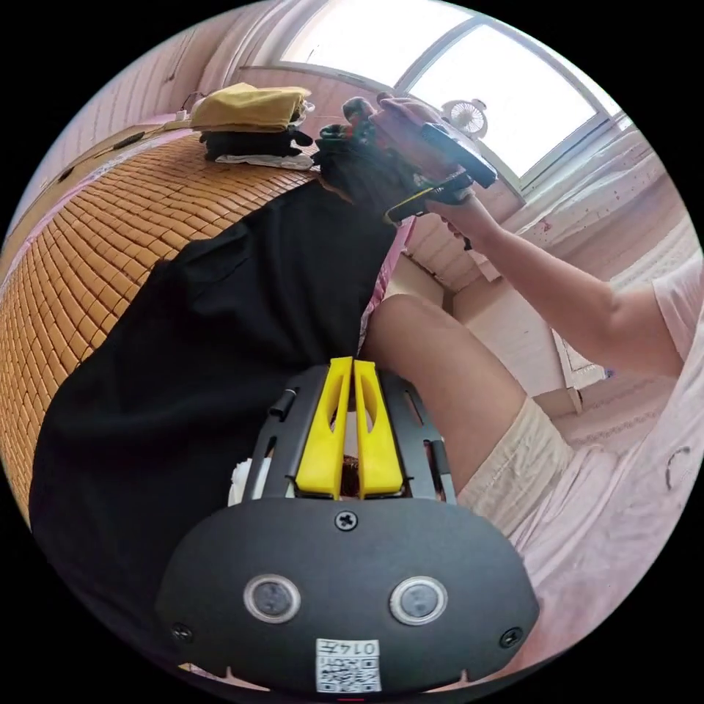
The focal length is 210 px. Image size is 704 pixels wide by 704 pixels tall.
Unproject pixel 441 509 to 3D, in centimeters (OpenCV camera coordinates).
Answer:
(2.5, 4.3, 4.6)

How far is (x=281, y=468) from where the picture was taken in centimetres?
6.2

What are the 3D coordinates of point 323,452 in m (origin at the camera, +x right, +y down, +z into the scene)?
(-0.011, 0.035, 0.071)

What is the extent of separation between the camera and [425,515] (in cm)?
4.5

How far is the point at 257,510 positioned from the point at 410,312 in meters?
0.34

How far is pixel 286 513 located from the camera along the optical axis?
0.148ft

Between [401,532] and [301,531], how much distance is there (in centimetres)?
2.6

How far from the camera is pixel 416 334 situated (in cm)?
31.5

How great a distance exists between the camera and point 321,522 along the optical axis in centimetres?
4.4

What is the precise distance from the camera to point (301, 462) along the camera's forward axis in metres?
0.07

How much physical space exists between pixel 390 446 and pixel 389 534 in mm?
35

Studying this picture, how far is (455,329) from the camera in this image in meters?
0.32

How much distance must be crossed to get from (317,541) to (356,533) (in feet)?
0.03

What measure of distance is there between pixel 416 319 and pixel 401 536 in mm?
323

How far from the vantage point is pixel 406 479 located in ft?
0.20

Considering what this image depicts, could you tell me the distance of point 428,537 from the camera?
1.57 inches

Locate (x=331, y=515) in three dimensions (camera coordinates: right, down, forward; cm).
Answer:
(-0.6, 4.2, 4.6)
